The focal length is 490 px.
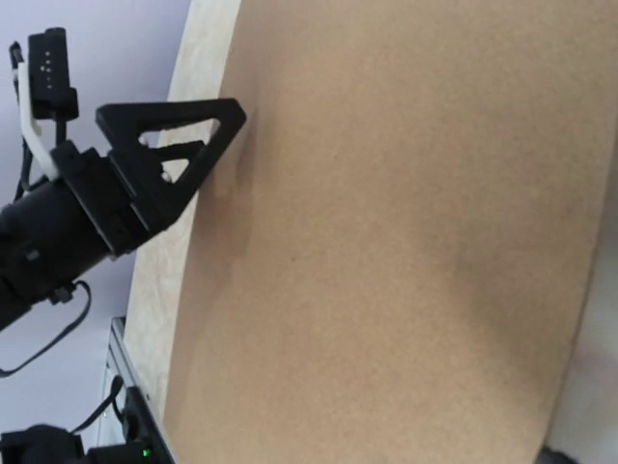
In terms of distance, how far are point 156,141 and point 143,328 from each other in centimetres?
20.3

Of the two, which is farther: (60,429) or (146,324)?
(146,324)

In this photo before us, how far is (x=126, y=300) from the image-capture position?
0.632 m

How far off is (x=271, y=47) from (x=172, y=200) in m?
0.120

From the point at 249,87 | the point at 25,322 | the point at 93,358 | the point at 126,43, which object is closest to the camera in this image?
the point at 249,87

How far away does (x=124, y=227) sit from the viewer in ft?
0.795

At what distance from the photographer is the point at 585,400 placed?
0.145 m

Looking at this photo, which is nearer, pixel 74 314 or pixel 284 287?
pixel 284 287

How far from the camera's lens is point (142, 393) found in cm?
51.4

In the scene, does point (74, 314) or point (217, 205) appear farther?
point (74, 314)

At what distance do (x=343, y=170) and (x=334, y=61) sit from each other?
58 millimetres

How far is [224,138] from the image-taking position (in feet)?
0.869

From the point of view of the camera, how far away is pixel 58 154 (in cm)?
23.4

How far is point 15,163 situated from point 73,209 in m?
0.295

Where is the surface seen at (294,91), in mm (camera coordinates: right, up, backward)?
(-6, 77, -265)

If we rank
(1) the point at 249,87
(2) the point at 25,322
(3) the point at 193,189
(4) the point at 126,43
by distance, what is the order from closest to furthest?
(3) the point at 193,189 → (1) the point at 249,87 → (4) the point at 126,43 → (2) the point at 25,322

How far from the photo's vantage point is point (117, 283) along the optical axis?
0.615m

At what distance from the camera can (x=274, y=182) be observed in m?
0.271

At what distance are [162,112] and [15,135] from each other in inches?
12.47

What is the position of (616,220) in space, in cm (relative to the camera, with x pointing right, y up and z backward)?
(10.0, 0.4, -14.1)

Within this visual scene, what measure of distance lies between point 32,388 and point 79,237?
49.7 centimetres

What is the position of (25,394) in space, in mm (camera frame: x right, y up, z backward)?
(-392, -228, -619)

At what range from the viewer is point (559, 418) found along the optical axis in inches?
5.99
